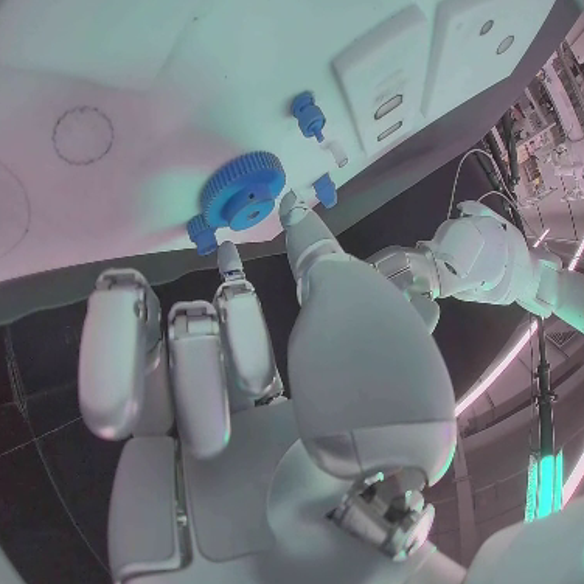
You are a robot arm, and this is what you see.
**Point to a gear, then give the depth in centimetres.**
[243, 193], 12.3 centimetres

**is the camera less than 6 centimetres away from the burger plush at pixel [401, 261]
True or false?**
no burger plush in this image

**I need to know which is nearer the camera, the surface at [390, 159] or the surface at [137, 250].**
the surface at [137, 250]

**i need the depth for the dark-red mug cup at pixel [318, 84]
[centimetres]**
not in this picture

